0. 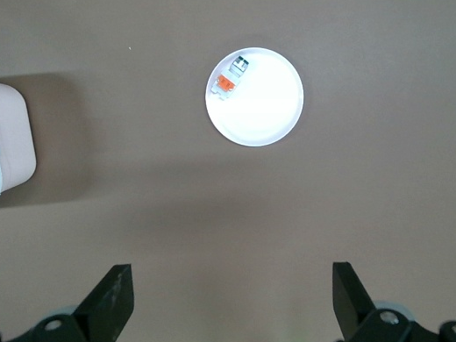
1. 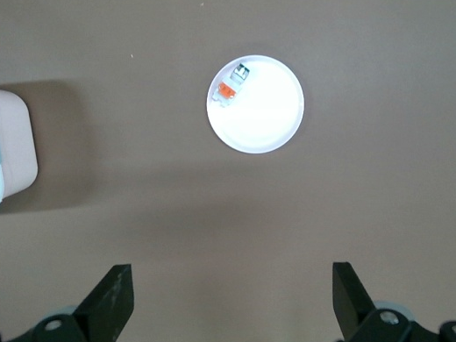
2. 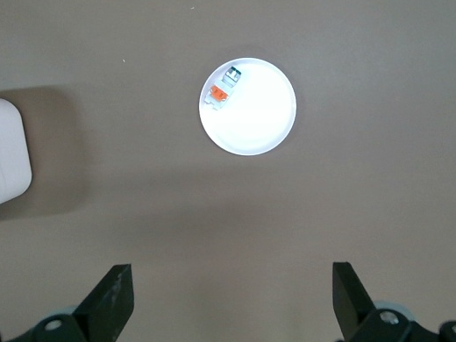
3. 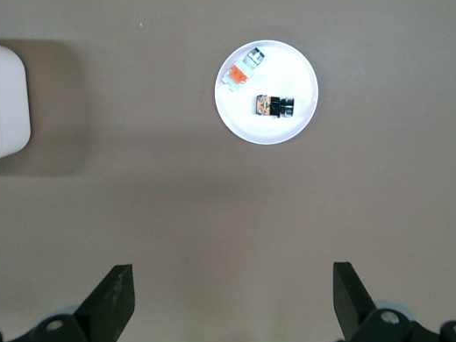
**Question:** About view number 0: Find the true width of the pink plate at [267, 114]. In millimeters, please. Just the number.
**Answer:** 185

